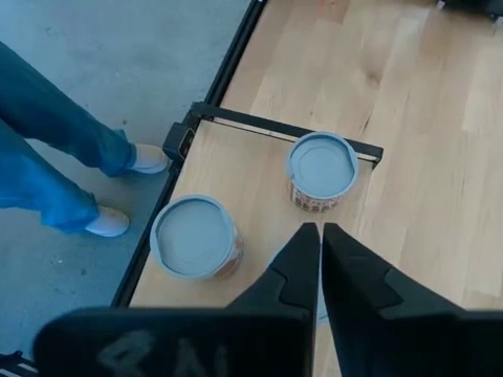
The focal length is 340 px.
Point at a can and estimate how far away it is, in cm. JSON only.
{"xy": [197, 245], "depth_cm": 26.9}
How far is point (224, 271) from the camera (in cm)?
29.4
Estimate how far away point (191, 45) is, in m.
1.527
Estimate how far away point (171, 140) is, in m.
0.479
